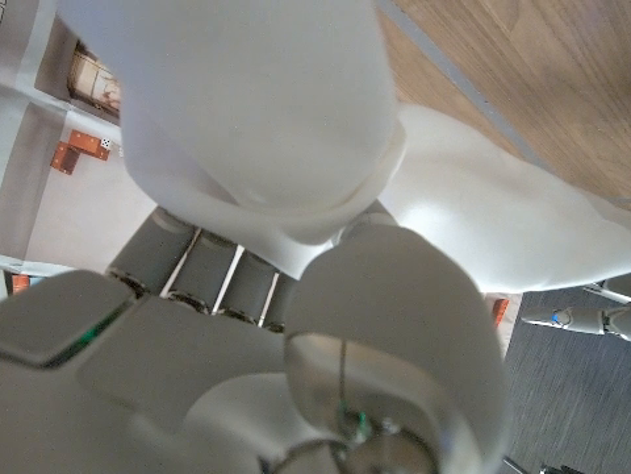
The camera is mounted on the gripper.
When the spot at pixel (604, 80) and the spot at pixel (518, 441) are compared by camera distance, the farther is the spot at pixel (518, 441).
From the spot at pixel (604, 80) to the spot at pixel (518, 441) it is 2104 mm.
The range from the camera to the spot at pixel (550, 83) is 368 mm.
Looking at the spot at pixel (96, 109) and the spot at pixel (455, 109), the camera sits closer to the spot at pixel (96, 109).
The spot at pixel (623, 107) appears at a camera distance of 366 mm.
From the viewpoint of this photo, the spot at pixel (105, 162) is 393 mm away.
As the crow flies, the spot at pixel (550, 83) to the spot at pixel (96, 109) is 565 mm.
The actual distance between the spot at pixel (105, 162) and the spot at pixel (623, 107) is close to 645 mm.
